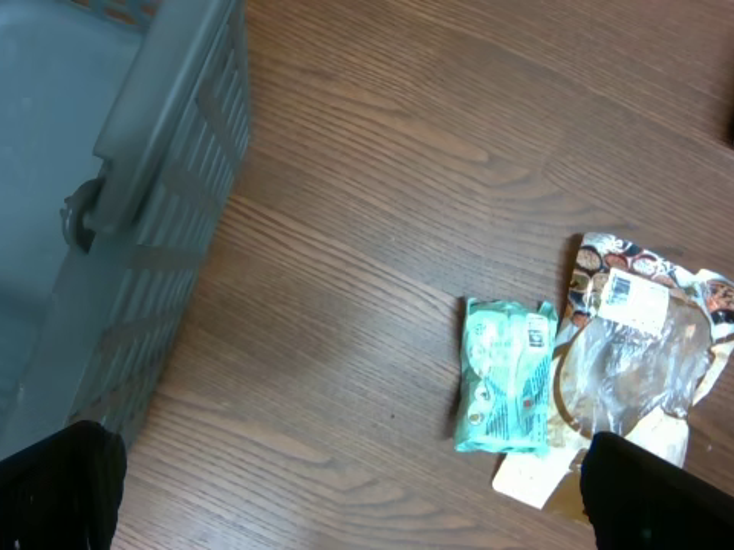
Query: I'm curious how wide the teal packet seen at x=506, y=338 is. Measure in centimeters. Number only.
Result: 6.8
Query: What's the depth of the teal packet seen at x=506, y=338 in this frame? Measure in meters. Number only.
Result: 0.389
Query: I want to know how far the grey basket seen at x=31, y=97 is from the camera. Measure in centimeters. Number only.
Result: 38.1
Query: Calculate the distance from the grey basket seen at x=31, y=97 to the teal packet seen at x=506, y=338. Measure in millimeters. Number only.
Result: 414
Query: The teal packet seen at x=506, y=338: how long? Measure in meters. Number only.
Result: 0.114
